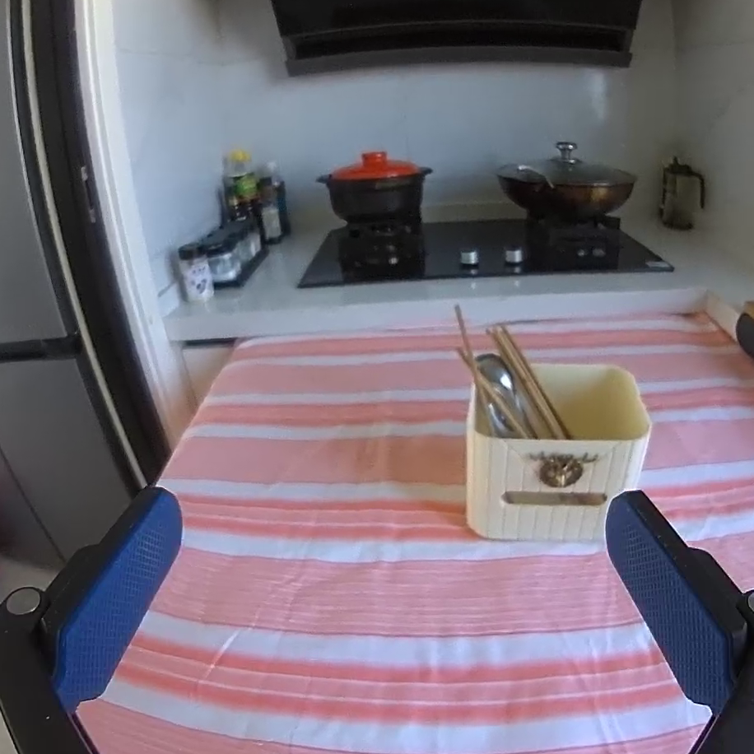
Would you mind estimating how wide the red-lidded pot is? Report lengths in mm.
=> 201
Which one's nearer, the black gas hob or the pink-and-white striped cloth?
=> pink-and-white striped cloth
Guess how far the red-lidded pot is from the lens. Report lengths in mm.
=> 1008
